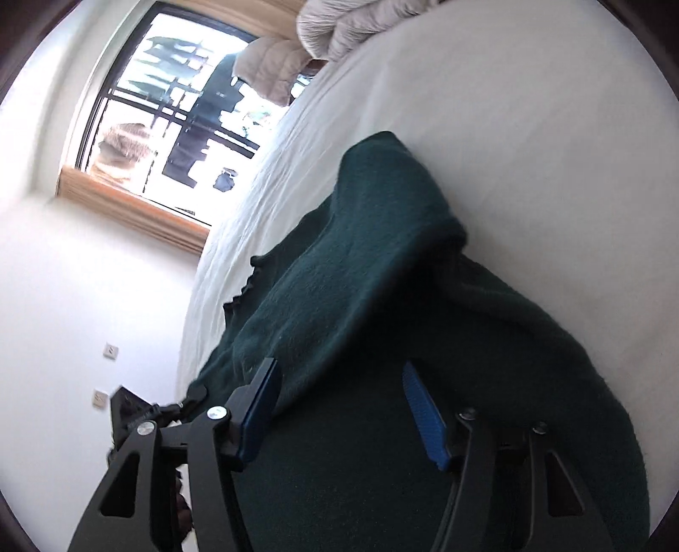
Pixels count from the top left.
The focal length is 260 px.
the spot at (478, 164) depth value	13 cm
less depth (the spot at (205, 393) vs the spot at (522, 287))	The spot at (522, 287)
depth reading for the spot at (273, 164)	61 cm
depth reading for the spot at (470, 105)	14 cm
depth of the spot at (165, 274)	179 cm
